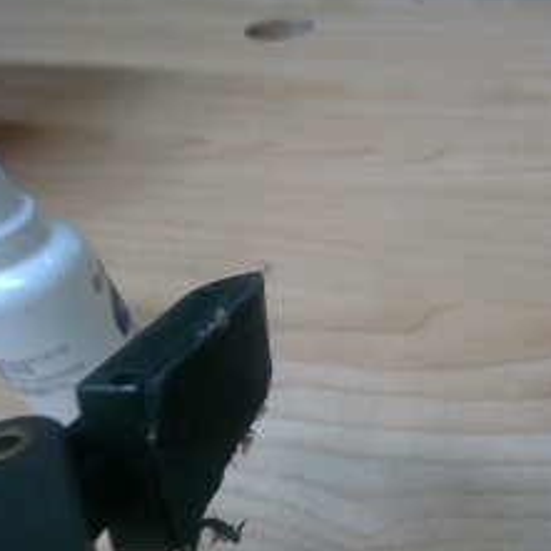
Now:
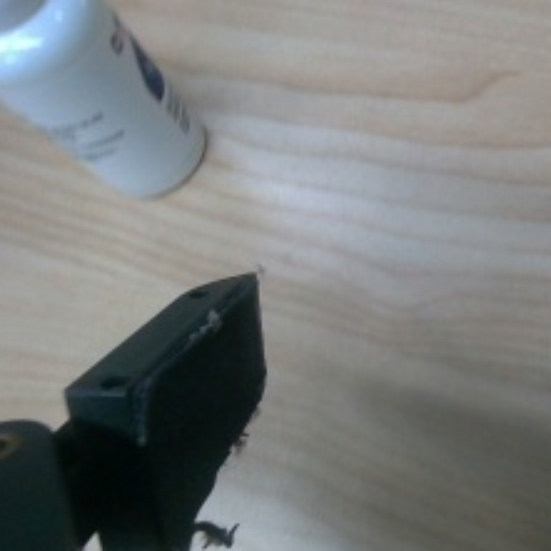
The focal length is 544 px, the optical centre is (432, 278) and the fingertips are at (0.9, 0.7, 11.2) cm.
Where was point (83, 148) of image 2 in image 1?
[36, 381]
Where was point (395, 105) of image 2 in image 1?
[348, 338]
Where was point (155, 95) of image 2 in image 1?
[121, 331]
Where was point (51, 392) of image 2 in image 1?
out of view
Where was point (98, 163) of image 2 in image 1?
[47, 397]
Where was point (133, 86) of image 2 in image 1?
[104, 321]
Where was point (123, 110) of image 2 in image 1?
[88, 343]
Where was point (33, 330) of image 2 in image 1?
out of view
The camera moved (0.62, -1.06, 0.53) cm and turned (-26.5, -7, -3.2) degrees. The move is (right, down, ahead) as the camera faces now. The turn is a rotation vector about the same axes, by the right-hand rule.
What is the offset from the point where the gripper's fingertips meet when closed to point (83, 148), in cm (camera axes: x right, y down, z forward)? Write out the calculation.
Match in image 1: (36, 381)
Lens distortion: small
Corrected for the turn = (36, 381) rotated by (26.5, 7, 3.2) degrees = (123, 106)
Shift in y = 106 - 148 = -42 px
Pixels from centre = 106 - 278 = -172 px
Depth = (focal length · move down - pixels from centre · move ahead) / shift = (544 · (-1.06) - (-172) · 0.53) / (-42) = (-576.64 - (-91.16)) / (-42) = -485.48 / (-42) = 11.6 cm
Right of the camera = (x - centre x) · depth / focal length = (83 - 432) · 11.6 / 544 = -7.4 cm
Down from the camera = (y - centre y) · depth / focal length = (148 - 278) · 11.6 / 544 = -2.8 cm
Offset = (right, down, depth) - fingertips = (-7.4, -2.8, 11.6) - (0.9, 0.7, 11.2) = (-8.3, -3.5, 0.4) cm
Between the fingers? no
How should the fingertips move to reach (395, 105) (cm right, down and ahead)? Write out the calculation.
Match in image 1: (348, 338)
Lens distortion: small
Corrected for the turn = (348, 338) rotated by (26.5, 7, 3.2) degrees = (417, 75)
Shift in y = 75 - 105 = -30 px
Pixels from centre = 75 - 278 = -203 px
Depth = (focal length · move down - pixels from centre · move ahead) / shift = (544 · (-1.06) - (-203) · 0.53) / (-30) = (-576.64 - (-107.59)) / (-30) = -469.05 / (-30) = 15.6 cm
Right of the camera = (x - centre x) · depth / focal length = (395 - 432) · 15.6 / 544 = -1.1 cm
Down from the camera = (y - centre y) · depth / focal length = (105 - 278) · 15.6 / 544 = -5.0 cm
Offset = (right, down, depth) - fingertips = (-1.1, -5.0, 15.6) - (0.9, 0.7, 11.2) = (-2.0, -5.7, 4.4) cm
Between the fingers? no
